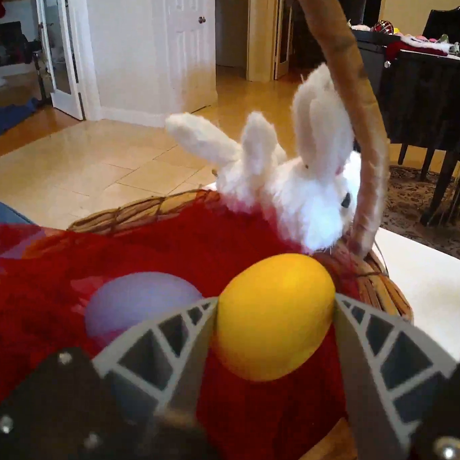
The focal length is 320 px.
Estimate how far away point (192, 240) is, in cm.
21.0
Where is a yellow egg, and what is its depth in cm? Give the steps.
Pixel: (275, 308)
Endpoints: (265, 381), (282, 254)
Size in the image = sqrt((282 - 265)**2 + (381 - 254)**2) = 128 px
Actual size ~ 4.5 cm
Distance from the camera = focal length * actual size / size in the image = 320 * 4.5 / 128 = 11.2 cm
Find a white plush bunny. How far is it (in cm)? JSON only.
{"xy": [245, 165], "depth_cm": 19.6}
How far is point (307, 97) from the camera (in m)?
0.143
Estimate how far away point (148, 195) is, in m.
1.958
